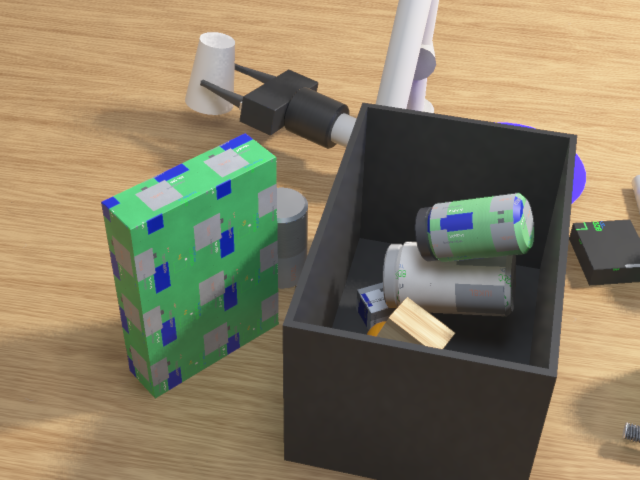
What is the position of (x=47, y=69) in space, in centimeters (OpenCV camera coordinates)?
(-45.0, -28.1, 167.5)

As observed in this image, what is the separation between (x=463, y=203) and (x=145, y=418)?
43.5cm

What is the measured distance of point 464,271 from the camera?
116.0 cm

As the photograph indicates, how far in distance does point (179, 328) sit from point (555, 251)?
0.425 metres

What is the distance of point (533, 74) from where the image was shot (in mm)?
1689

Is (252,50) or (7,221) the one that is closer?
(7,221)

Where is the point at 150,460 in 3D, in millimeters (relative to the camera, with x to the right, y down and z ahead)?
(-186, 243, 1116)

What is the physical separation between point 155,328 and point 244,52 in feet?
2.440

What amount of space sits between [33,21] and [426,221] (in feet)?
3.185

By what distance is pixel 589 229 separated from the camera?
1362 mm

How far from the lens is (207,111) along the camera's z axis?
1.508 metres

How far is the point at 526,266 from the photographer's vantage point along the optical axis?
134.7 centimetres

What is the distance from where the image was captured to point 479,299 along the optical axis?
116.0 centimetres

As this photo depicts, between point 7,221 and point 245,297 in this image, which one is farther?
point 7,221

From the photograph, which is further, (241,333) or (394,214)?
(394,214)

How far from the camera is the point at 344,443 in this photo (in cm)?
107.3

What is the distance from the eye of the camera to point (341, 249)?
1224 millimetres
